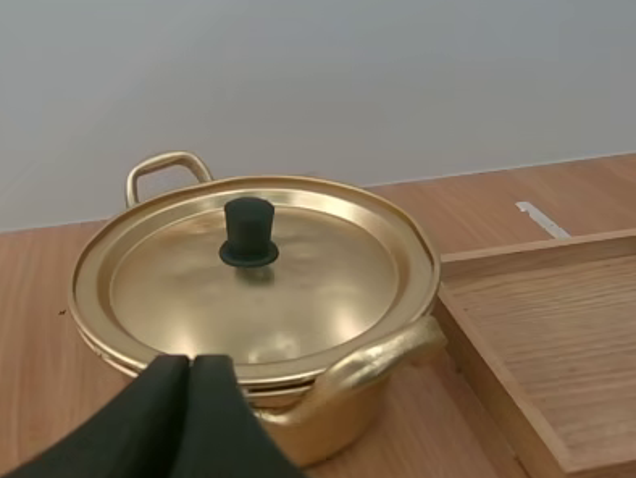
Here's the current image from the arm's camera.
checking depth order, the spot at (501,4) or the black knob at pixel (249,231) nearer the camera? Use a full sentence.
Between the spot at (501,4) and the black knob at pixel (249,231), the one that comes first in depth is the black knob at pixel (249,231).
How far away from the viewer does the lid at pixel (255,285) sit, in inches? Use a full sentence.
The lid at pixel (255,285) has a depth from the camera of 10.8 inches.
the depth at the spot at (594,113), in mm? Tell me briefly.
The depth of the spot at (594,113) is 553 millimetres.
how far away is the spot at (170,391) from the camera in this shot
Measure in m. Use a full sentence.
The distance between the lens and the spot at (170,391) is 0.099 metres.
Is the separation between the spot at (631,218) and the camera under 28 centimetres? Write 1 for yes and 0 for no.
0
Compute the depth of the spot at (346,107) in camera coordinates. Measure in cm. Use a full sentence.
The estimated depth of the spot at (346,107) from the camera is 48.9 centimetres.
